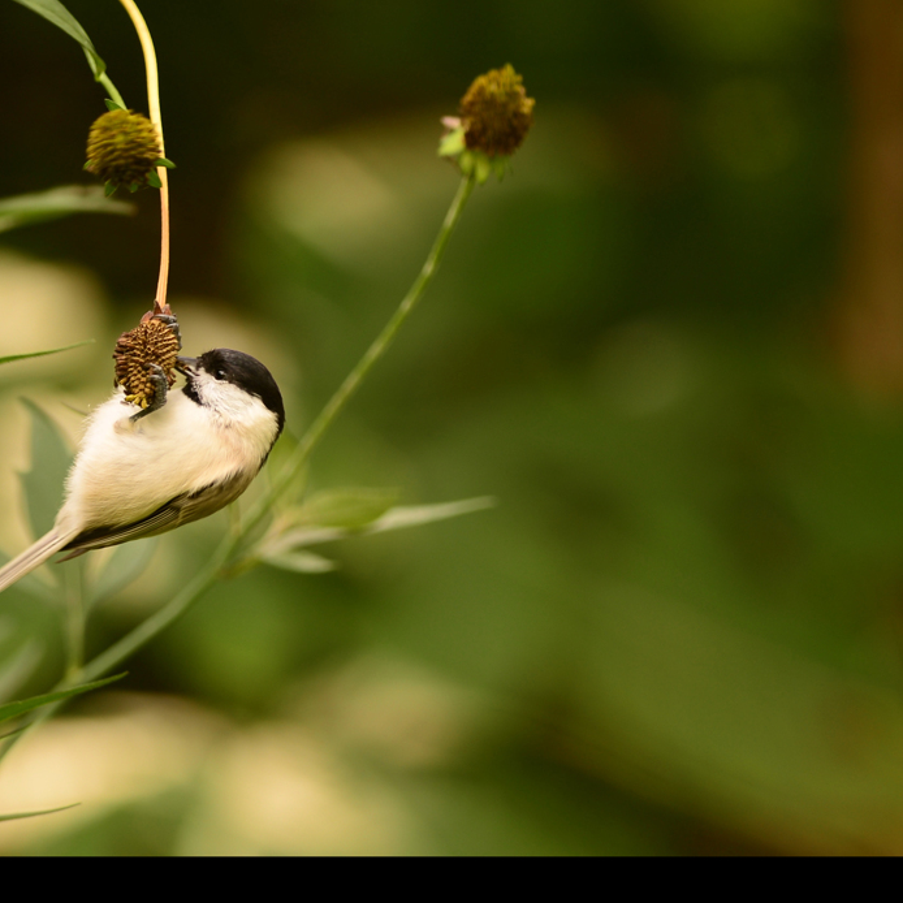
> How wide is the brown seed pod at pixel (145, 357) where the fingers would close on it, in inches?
0.6 in.
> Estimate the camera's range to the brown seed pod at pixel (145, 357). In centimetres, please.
38.6 cm.
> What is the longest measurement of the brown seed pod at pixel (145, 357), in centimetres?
2.4 cm.
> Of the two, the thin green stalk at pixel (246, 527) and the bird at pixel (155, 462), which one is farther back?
The thin green stalk.
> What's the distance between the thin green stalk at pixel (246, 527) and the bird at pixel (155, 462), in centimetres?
15.5 cm.
